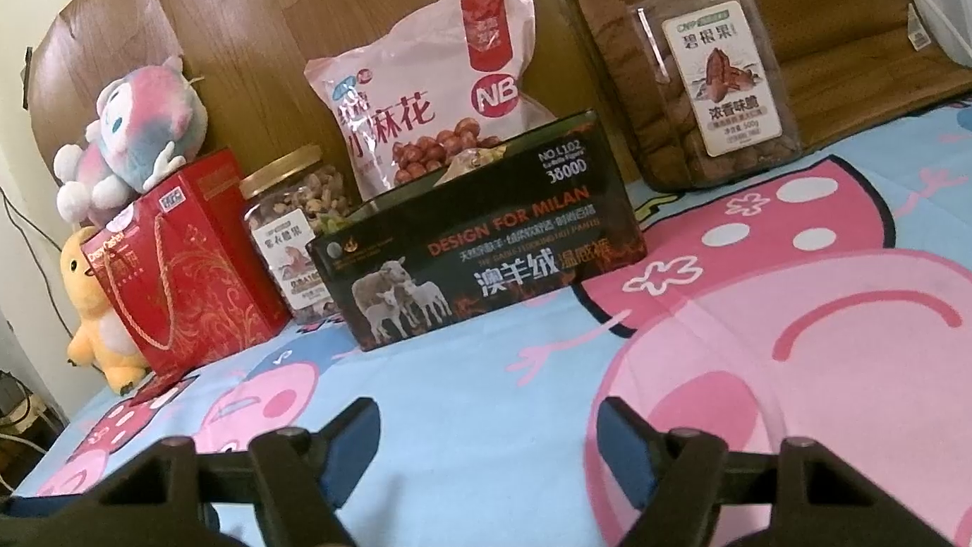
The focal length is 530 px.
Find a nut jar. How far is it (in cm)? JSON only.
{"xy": [694, 13], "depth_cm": 29.6}
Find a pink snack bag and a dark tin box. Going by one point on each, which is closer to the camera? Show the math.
Pink snack bag: pixel (427, 92), depth ≈ 44.1 cm
Dark tin box: pixel (541, 219), depth ≈ 29.5 cm
Depths: 29.5 < 44.1
Closer to the camera: dark tin box
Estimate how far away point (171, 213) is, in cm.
45.2
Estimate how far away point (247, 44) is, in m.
0.503
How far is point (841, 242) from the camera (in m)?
0.209
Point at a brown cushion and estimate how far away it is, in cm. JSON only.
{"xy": [835, 10], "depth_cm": 38.1}
